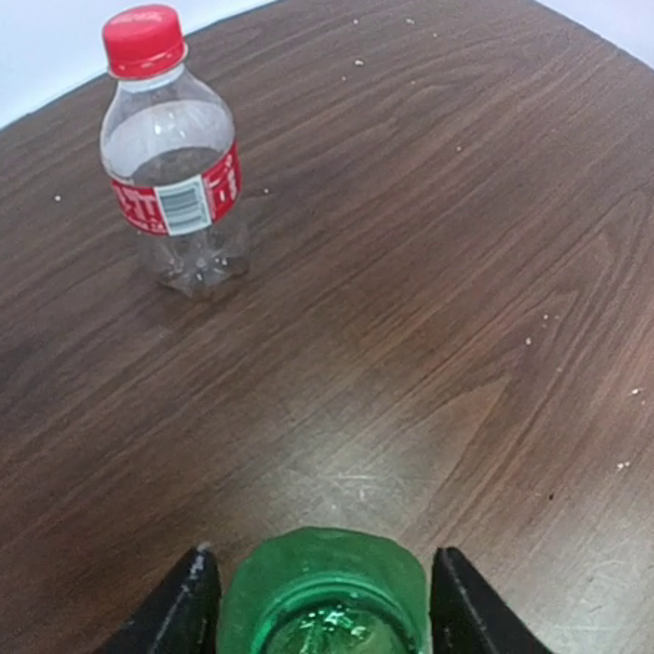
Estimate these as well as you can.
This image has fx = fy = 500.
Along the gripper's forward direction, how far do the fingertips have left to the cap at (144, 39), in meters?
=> About 0.115 m along the axis.
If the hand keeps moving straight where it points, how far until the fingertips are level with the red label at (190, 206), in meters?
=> Looks like 0.144 m.
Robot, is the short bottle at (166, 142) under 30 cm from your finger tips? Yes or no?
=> Yes.
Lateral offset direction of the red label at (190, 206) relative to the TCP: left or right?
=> It's left for the red label at (190, 206).
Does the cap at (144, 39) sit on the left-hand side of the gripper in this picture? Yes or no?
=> Yes.
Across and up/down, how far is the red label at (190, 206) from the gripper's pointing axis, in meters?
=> It's 0.058 m left and 0.044 m up in the gripper's frame.
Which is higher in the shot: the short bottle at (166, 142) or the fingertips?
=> In the shot, the short bottle at (166, 142) appears higher than the fingertips.
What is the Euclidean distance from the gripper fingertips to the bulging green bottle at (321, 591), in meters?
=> That's about 0.015 m.
